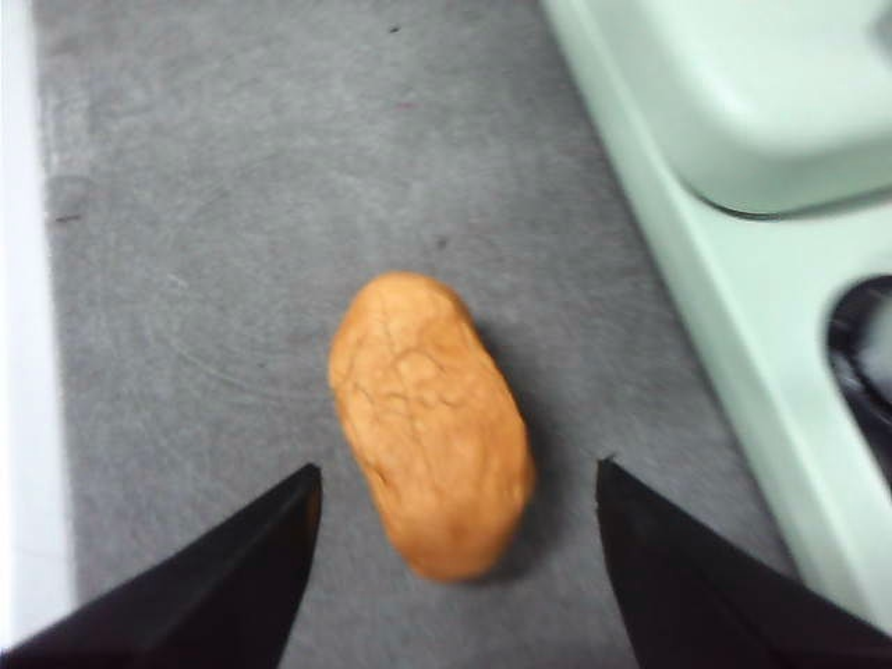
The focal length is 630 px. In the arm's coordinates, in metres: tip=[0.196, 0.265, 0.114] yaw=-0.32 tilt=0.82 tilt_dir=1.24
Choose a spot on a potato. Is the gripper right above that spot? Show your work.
Potato: pixel (435, 431)
Where the gripper would land: (457, 521)
Offset right in the picture ≈ -0.007 m
Offset up in the picture ≈ 0.023 m
Picture right, in the arm's axes = (cos(yaw), sin(yaw)) = (cos(-0.32), sin(-0.32)) = (0.949, -0.315)
Picture up, in the arm's axes = (-sin(yaw), cos(yaw)) = (0.315, 0.949)
Move = offset right × picture right + offset up × picture up = -0.007 × (0.949, -0.315) + 0.023 × (0.315, 0.949) = (0.001, 0.024) m
Goal = tip + move = (0.196, 0.265) + (0.001, 0.024) = (0.197, 0.289) m
Distance to move = √(0.001² + 0.024²) = 0.024 m
Lined up (within 0.02 m)? 0.024 ≥ 0.02, so no
